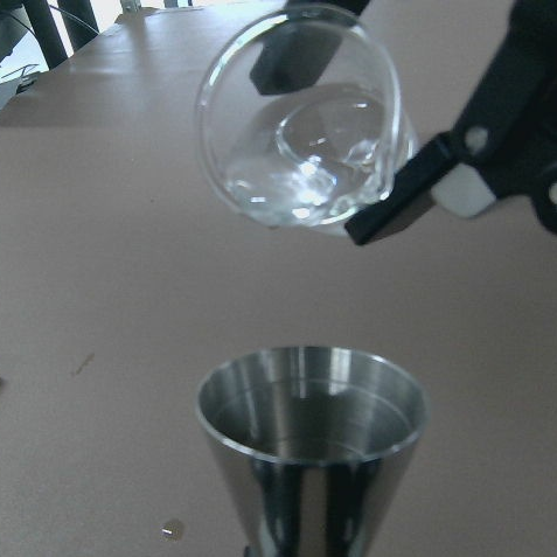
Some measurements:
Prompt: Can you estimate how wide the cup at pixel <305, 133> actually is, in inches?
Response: 2.2 in

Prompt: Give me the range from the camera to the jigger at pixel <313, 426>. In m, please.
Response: 0.136 m

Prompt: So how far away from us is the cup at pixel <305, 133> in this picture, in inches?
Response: 5.5 in

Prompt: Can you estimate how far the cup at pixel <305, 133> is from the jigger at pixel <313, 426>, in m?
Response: 0.074 m

